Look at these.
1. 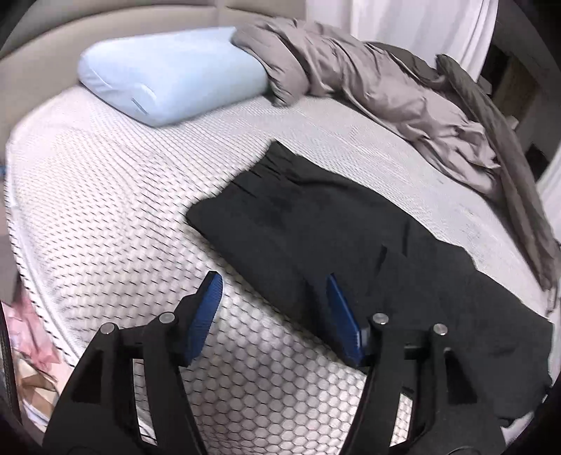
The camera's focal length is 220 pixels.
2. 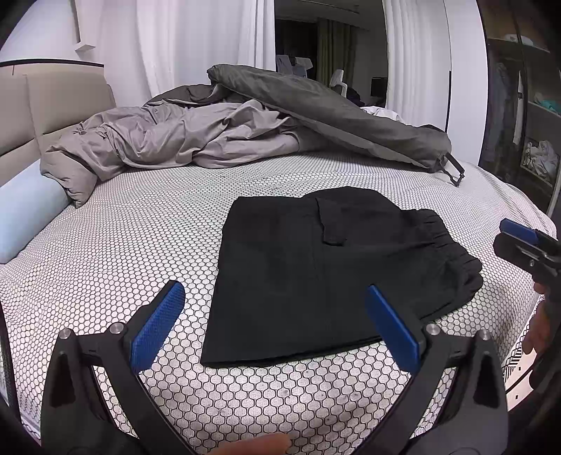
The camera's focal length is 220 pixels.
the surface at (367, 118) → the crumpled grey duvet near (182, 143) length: 642 mm
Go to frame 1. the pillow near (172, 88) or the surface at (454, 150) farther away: The surface at (454, 150)
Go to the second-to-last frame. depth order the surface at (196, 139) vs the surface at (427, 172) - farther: The surface at (427, 172)
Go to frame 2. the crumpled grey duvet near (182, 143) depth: 686 mm
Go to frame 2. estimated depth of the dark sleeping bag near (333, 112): 635 mm
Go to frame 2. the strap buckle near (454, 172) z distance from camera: 642 mm
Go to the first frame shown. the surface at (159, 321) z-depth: 74 mm
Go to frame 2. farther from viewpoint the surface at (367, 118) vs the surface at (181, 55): The surface at (181, 55)
